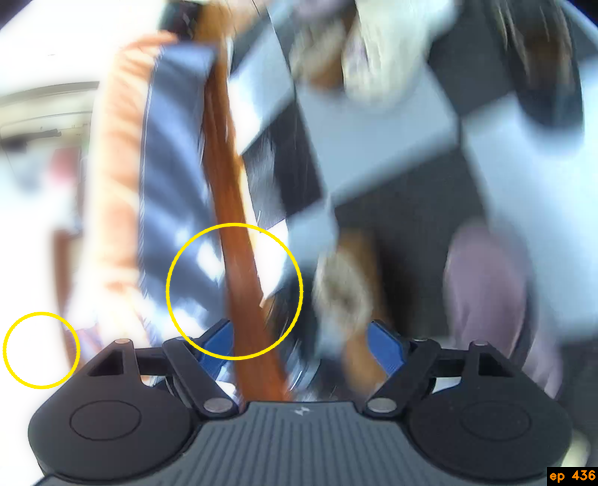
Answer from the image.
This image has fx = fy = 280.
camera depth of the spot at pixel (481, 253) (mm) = 258
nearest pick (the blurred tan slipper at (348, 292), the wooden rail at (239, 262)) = blurred tan slipper
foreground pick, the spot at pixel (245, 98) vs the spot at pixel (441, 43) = spot at pixel (441, 43)
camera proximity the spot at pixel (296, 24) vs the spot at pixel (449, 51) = spot at pixel (449, 51)
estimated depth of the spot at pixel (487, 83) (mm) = 232
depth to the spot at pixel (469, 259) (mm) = 263
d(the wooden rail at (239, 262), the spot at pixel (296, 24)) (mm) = 641
